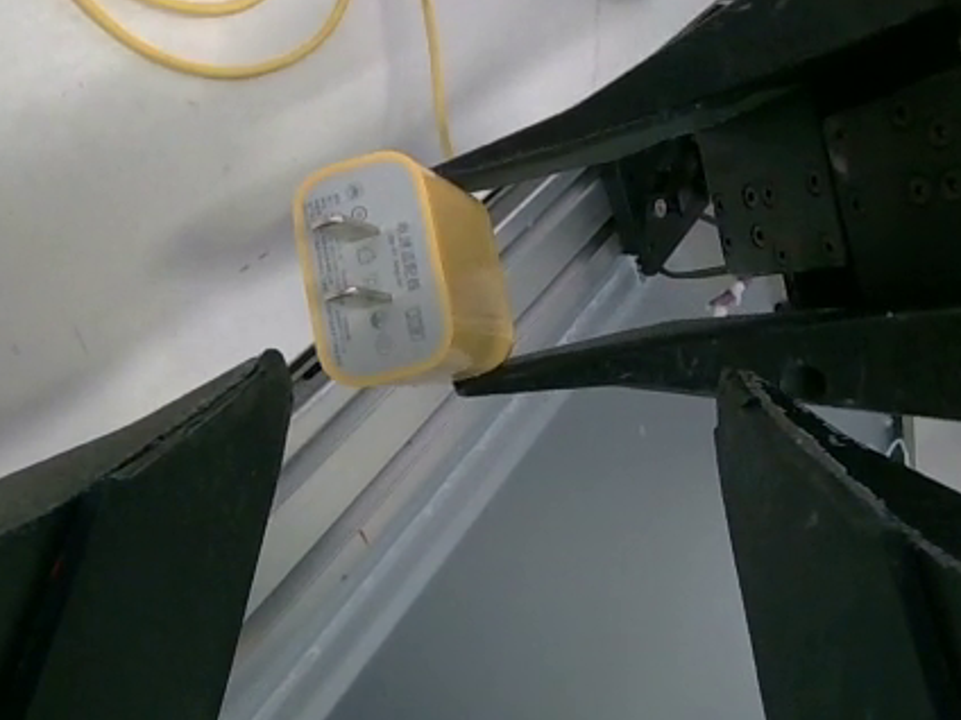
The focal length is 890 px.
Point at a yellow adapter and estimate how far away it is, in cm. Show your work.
Pixel: (395, 243)
Edge pixels: (380, 151), (422, 378)
Apparent size = √((422 − 380)² + (378 − 151)²) = 231 px
Real size ≈ 4.3 cm
Distance = focal length × real size / apparent size = 890 × 4.3 / 231 = 16.6 cm
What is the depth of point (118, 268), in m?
0.23
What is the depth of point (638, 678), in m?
0.45
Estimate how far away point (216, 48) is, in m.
0.25
